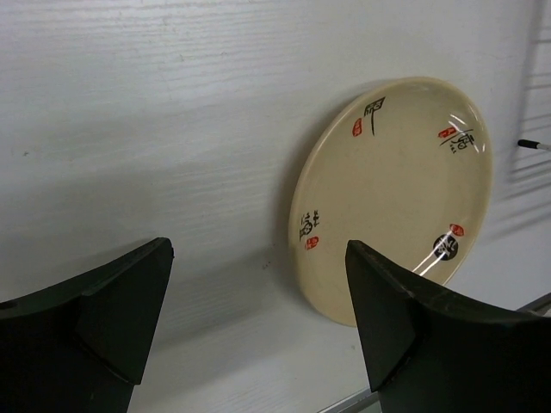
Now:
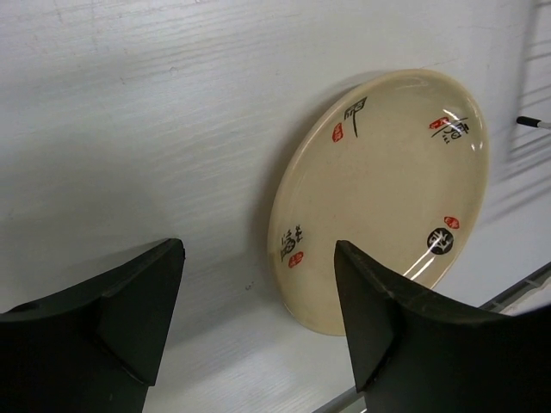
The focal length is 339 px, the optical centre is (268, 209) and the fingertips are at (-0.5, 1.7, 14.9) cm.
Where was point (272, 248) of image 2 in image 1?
[292, 227]
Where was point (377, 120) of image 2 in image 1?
[392, 122]
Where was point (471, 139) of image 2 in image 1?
[475, 149]
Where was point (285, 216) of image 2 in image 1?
[305, 199]
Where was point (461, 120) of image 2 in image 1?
[467, 131]
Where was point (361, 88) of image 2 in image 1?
[380, 87]
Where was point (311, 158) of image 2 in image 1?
[332, 147]
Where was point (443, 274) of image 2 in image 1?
[448, 279]
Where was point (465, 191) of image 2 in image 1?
[469, 200]
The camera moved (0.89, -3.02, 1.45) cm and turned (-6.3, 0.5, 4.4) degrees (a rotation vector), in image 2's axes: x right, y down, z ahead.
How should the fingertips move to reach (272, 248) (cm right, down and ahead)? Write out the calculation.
Match in image 1: (292, 227)
Lens distortion: small
Without the rotation = (292, 227) rotated by (6.3, -0.5, -4.4) degrees = (289, 188)
Disparity in y = 188 − 248 = -60 px
Pixels from centre = 188 − 209 = -21 px
Depth = (focal length × move down − pixels from centre × move ahead) / disparity = (339 × (-3.02) − (-21) × 1.45) / (-60) = (-1023.78 − (-30.45)) / (-60) = -993.33 / (-60) = 16.6 cm
Right of the camera = (x − centre x) × depth / focal length = (272 − 268) × 16.6 / 339 = 0.2 cm
Down from the camera = (y − centre y) × depth / focal length = (248 − 209) × 16.6 / 339 = 1.9 cm
From the fingertips = (right, down, depth) − fingertips = (0.2, 1.9, 16.6) − (-0.5, 1.7, 14.9) = (0.7, 0.2, 1.7) cm
Between the fingers? maybe
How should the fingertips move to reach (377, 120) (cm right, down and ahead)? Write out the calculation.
Match in image 1: (392, 122)
Lens distortion: small
Without the rotation = (392, 122) rotated by (6.3, -0.5, -4.4) degrees = (384, 72)
Disparity in y = 72 − 120 = -48 px
Pixels from centre = 72 − 209 = -137 px
Depth = (focal length × move down − pixels from centre × move ahead) / disparity = (339 × (-3.02) − (-137) × 1.45) / (-48) = (-1023.78 − (-198.65)) / (-48) = -825.13 / (-48) = 17.2 cm
Right of the camera = (x − centre x) × depth / focal length = (377 − 268) × 17.2 / 339 = 5.5 cm
Down from the camera = (y − centre y) × depth / focal length = (120 − 209) × 17.2 / 339 = -4.5 cm
From the fingertips = (right, down, depth) − fingertips = (5.5, -4.5, 17.2) − (-0.5, 1.7, 14.9) = (6.0, -6.2, 2.3) cm
Between the fingers? no
